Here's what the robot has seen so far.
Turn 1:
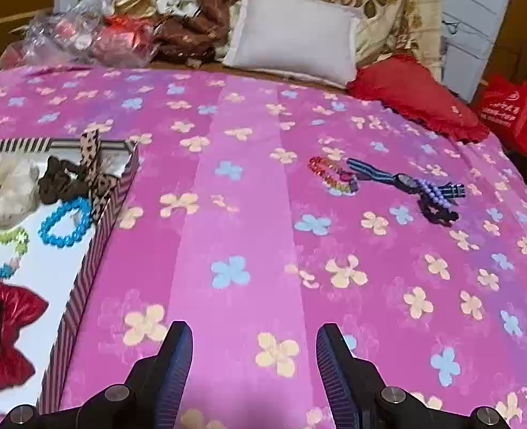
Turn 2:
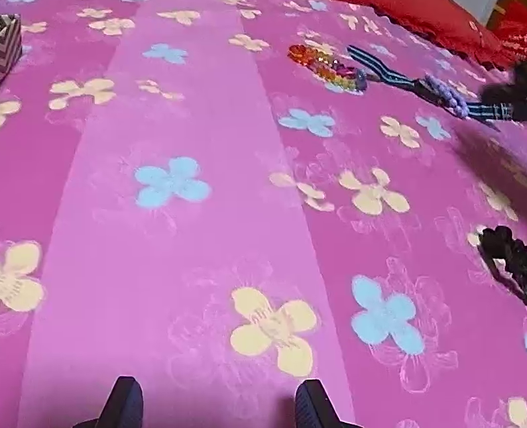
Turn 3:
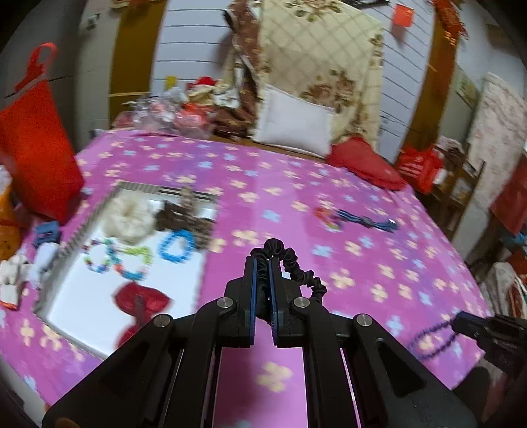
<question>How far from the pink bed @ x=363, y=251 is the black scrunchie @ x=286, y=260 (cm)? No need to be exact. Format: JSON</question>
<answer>{"answer_cm": 35}</answer>
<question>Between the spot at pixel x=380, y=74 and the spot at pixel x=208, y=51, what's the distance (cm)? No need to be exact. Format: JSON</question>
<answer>{"answer_cm": 100}</answer>
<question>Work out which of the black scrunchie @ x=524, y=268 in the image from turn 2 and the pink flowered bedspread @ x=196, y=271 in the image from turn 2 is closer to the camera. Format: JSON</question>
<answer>{"answer": "pink flowered bedspread"}</answer>
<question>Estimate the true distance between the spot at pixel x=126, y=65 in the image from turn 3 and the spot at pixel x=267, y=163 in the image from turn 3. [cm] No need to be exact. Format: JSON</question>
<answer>{"answer_cm": 117}</answer>
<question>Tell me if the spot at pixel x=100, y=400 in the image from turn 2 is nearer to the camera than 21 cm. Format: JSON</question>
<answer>{"answer": true}</answer>
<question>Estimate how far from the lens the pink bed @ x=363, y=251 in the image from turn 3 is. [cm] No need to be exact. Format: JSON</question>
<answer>{"answer_cm": 42}</answer>
